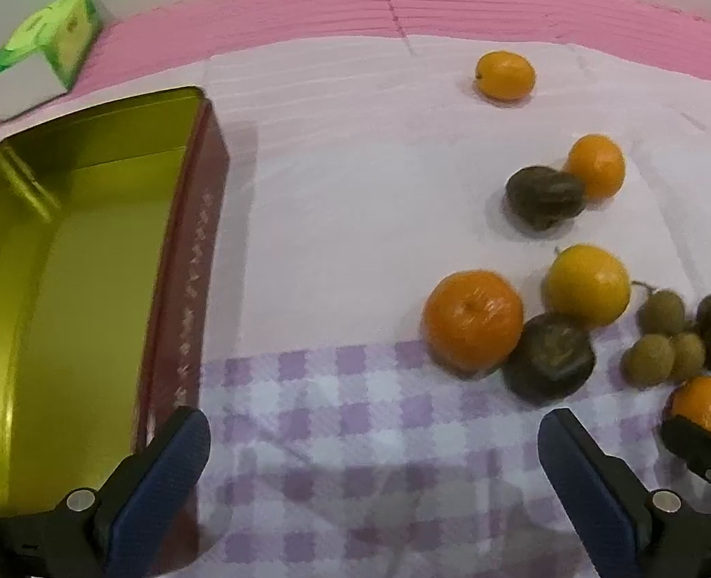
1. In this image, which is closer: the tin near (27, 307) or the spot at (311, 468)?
spot at (311, 468)
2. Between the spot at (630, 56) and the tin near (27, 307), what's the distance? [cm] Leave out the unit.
52.1
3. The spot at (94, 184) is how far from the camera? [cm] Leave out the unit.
23.7
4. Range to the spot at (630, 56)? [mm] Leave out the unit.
295
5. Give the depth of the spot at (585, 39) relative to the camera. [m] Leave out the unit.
0.301
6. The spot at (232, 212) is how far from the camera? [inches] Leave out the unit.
8.7
